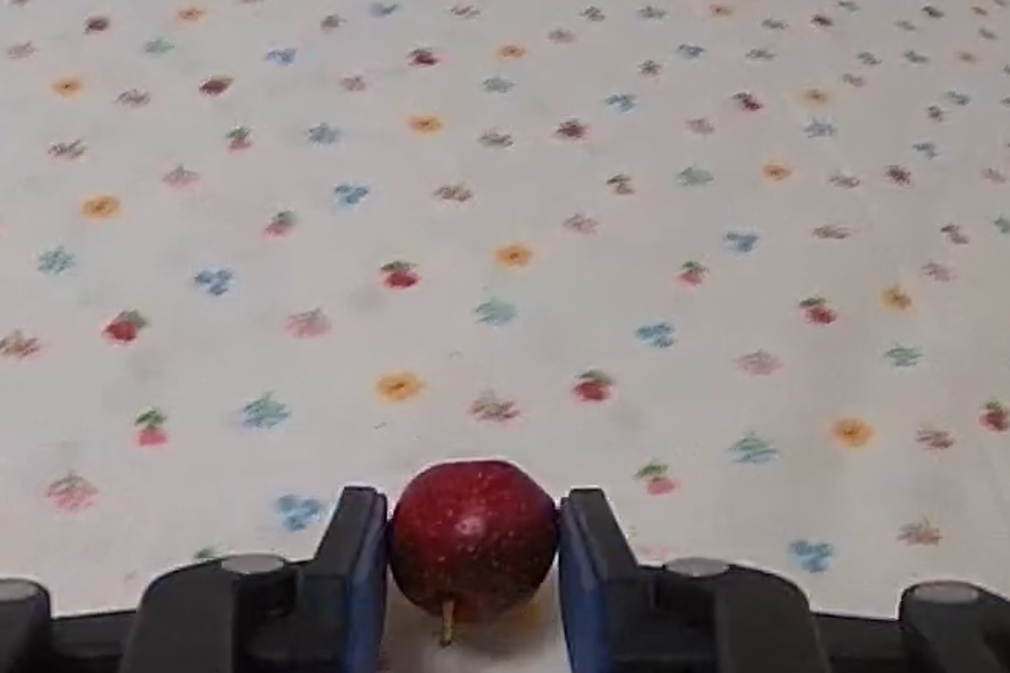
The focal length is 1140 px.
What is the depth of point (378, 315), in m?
0.22
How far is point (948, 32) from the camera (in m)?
0.36
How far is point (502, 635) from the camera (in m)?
0.17
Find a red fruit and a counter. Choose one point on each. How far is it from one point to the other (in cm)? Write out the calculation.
Red fruit: pixel (473, 542), depth ≈ 14.7 cm
Counter: pixel (340, 175), depth ≈ 25.2 cm
Difference across the image ≈ 6.3 cm
Depth difference = 25.2 - 14.7 = 10.5 cm
Total distance = sqrt(difference across the image^2 + depth difference^2) = sqrt(6.3^2 + 10.5^2) = 12.2 cm
